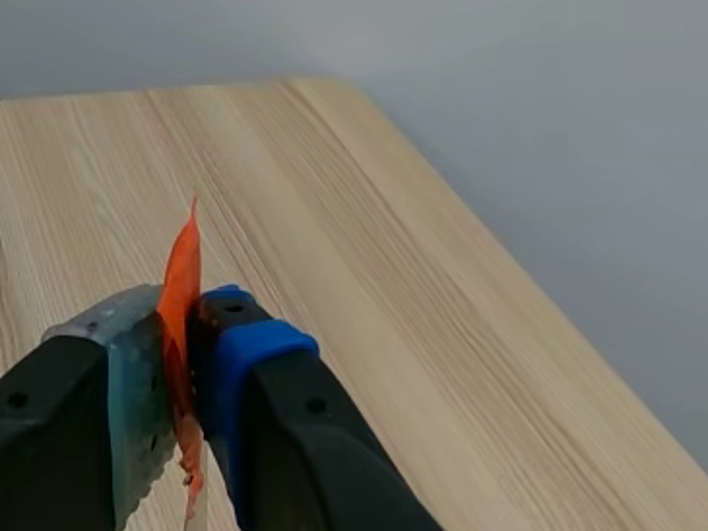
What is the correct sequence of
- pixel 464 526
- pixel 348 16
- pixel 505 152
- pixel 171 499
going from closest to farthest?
pixel 171 499
pixel 464 526
pixel 348 16
pixel 505 152

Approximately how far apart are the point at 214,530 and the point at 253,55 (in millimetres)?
532

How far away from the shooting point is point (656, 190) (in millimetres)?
849

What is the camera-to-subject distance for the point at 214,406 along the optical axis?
0.112m

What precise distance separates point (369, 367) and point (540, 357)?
136 mm

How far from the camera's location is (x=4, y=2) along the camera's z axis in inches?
30.69

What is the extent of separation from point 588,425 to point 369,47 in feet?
1.424

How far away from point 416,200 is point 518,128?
199 millimetres

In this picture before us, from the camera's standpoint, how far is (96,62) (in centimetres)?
81.4

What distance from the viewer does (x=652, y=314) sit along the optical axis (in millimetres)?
957

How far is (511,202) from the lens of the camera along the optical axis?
2.875 feet

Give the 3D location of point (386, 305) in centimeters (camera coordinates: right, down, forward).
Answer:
(2.3, 3.0, 57.8)

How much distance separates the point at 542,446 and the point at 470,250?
0.189 meters

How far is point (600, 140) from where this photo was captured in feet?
2.690

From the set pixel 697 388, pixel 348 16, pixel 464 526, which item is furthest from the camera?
pixel 697 388

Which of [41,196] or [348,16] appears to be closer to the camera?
[41,196]

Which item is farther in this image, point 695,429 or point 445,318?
point 695,429

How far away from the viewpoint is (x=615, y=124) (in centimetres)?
80.7

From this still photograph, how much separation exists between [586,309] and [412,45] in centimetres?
39.9

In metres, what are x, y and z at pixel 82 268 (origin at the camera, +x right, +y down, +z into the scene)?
(-0.193, 0.002, 0.523)

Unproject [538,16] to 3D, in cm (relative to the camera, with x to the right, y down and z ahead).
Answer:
(17.1, -23.4, 74.7)

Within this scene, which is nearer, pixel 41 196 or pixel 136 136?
pixel 41 196

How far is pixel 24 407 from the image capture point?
8.2 cm
